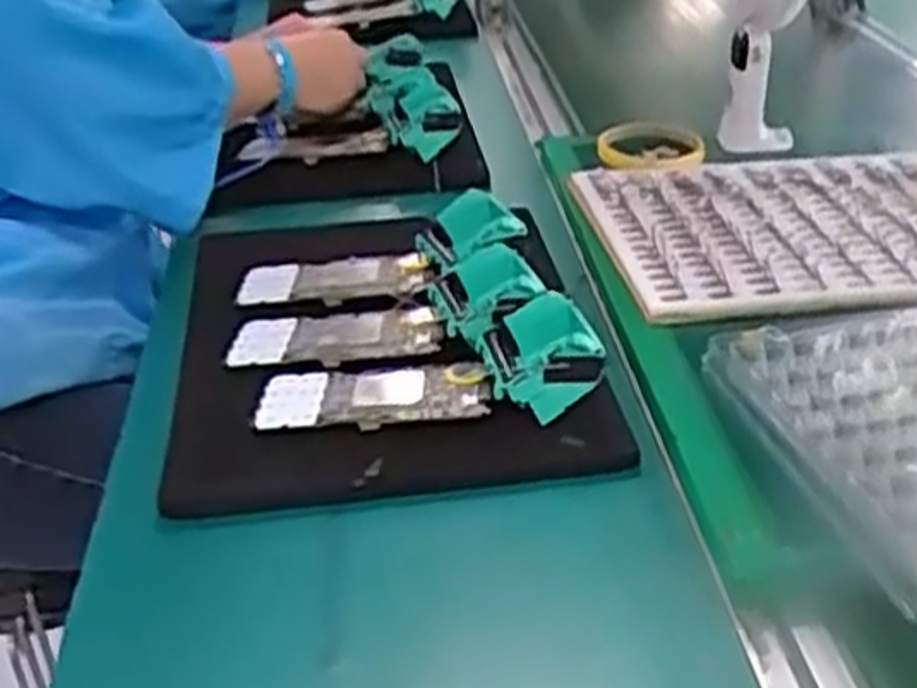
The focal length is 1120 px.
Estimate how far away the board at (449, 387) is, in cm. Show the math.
Endpoints: (254, 429), (591, 325)
Real size ≈ 20.1 cm
Apparent size = √((591 − 254)² + (429 − 325)²) = 353 px
Depth = focal length × real size ÷ apparent size = 1120 × 20.1 ÷ 353 = 63.8 cm
